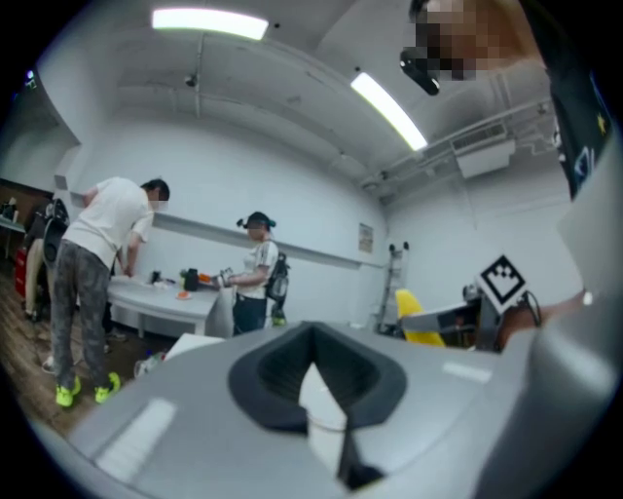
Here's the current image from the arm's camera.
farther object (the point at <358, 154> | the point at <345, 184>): The point at <345, 184>.
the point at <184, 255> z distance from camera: 1.4 m.
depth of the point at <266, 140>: 1.9 m.
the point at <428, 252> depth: 2.2 m.
